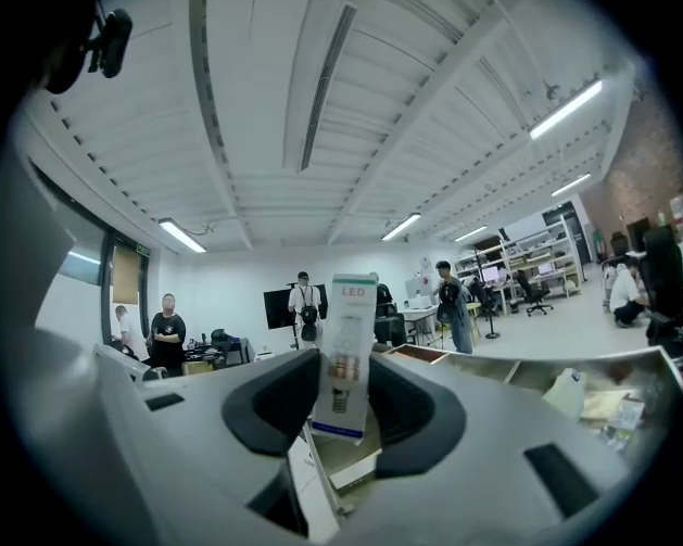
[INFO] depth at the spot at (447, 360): 16 in
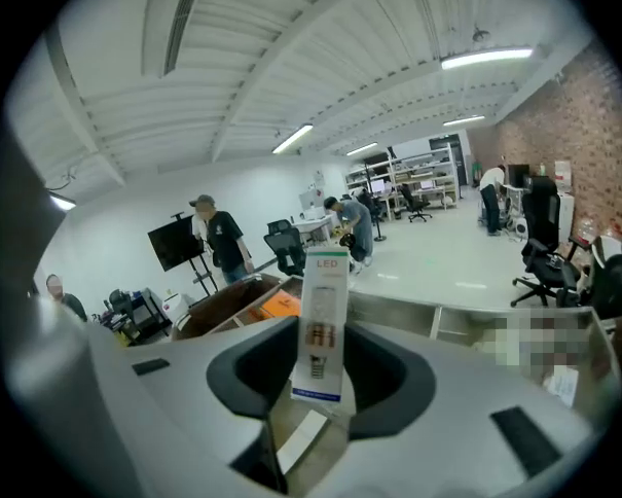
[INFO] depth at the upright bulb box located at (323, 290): 4 in
